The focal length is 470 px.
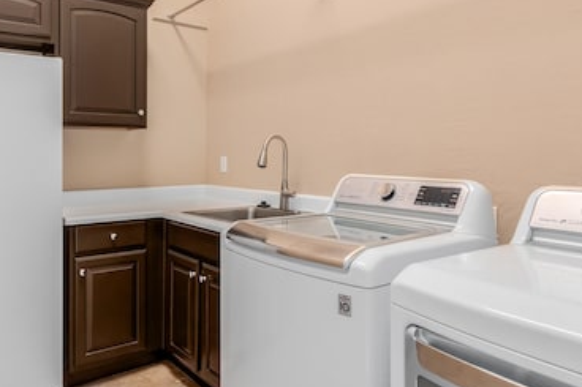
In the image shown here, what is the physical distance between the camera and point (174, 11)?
321 cm

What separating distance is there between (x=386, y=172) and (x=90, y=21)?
1.81m

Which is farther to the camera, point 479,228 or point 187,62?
point 187,62

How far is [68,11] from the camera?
2413 millimetres

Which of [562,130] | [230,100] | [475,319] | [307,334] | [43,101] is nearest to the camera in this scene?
[475,319]

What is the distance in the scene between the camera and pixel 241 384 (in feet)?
5.22

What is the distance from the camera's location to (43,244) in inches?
82.5

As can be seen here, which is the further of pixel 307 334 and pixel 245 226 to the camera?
pixel 245 226

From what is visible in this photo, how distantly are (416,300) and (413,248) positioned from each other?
0.33 metres

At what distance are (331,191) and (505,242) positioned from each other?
2.87 feet

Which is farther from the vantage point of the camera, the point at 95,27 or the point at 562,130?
the point at 95,27

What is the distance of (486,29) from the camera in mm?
1741

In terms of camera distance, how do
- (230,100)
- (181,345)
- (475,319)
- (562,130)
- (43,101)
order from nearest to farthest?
(475,319), (562,130), (43,101), (181,345), (230,100)

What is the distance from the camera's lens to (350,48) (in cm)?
224

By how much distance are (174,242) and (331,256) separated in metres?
1.45

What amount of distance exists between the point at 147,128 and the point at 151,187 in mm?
402

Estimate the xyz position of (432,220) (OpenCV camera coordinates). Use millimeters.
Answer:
(482, 86, 1670)

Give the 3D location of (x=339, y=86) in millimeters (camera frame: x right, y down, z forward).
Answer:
(234, -540, 2317)

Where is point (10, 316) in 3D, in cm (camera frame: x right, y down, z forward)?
(-122, 53, 203)

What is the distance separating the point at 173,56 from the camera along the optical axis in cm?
321

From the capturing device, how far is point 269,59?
2.75 metres

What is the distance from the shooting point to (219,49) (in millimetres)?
3228

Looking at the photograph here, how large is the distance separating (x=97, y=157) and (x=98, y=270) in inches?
33.7
